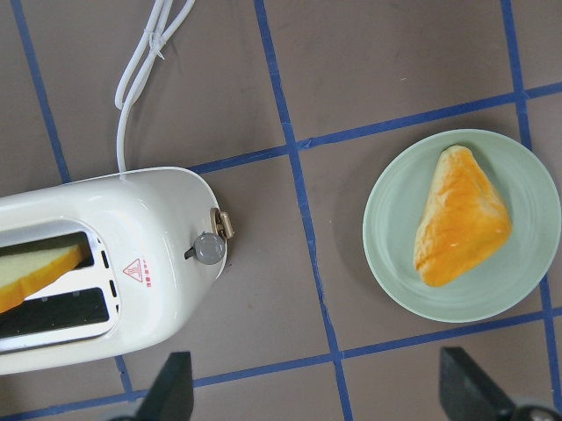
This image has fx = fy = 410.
What is the distance between the camera and the spot at (406,162)? Reply in plain English.
=> Around 0.417 m.
Relative to the camera, is the spot at (39,306) nearer than the spot at (254,360)? Reply YES or NO.
=> YES
Estimate the camera's range to the spot at (548,169). Reply in plain English.
=> Maybe 0.423 m.
Give me the depth of the spot at (18,348). Reply in plain English.
=> I'd estimate 0.301 m.
distance from camera to the spot at (523,405)? Reply in plain English.
=> 0.466 m from the camera.
Give me the range from the camera to the spot at (49,273). Reply in plain English.
=> 0.262 m or so.
